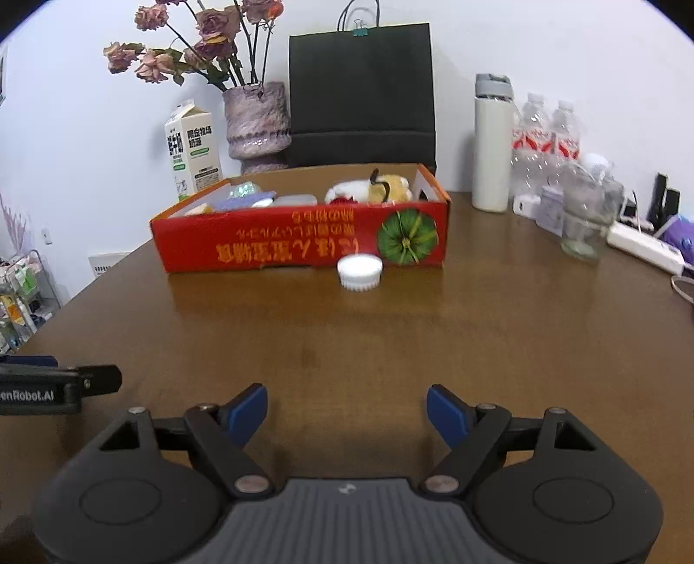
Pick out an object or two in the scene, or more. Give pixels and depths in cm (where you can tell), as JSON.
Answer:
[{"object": "white ribbed cap", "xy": [359, 270], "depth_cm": 28.0}, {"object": "white flask", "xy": [492, 143], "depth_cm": 40.9}, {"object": "black paper bag", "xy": [362, 95], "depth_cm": 44.3}, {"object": "plush toy", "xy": [382, 188], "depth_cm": 39.8}, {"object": "glass jar", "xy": [583, 216]}, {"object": "milk carton", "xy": [193, 152], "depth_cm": 46.9}]

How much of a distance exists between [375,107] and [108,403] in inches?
20.87

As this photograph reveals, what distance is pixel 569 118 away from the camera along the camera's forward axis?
420 millimetres

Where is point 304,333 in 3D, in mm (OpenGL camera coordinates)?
(-33, -15, -239)

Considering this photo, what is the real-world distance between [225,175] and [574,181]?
0.677 m

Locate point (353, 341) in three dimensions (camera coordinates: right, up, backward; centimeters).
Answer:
(0.3, -2.0, -22.8)

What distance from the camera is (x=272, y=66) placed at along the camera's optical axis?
504 mm

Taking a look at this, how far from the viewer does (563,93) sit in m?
0.414

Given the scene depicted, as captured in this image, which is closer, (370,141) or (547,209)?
(547,209)

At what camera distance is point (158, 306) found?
11.32 inches

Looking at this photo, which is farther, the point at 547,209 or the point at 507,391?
the point at 547,209

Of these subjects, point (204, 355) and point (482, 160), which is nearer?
point (204, 355)

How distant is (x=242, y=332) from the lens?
244 millimetres

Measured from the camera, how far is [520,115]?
17.87 inches

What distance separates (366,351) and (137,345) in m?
0.196

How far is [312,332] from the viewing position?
240 mm

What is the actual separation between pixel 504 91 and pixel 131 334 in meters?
0.567

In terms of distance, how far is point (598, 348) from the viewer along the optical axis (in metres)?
0.199
